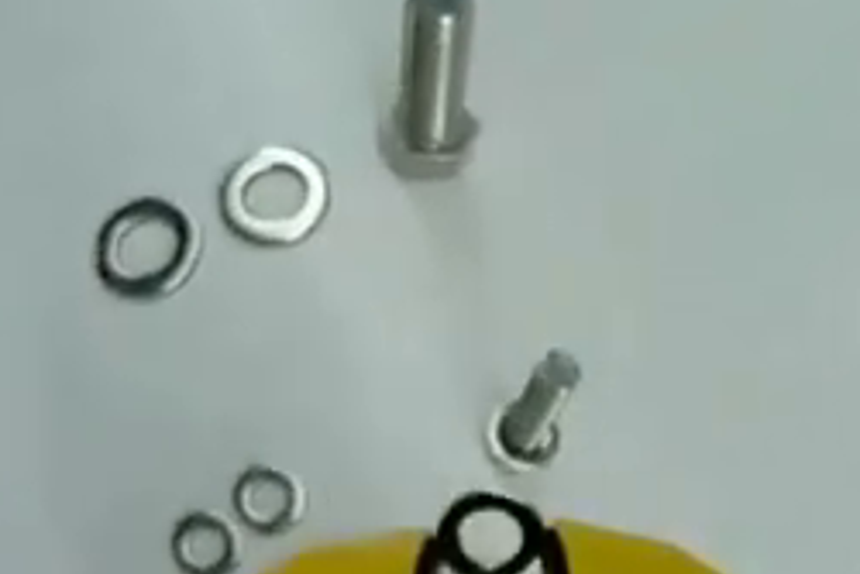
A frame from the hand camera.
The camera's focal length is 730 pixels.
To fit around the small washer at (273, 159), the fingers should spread 3.6 cm.
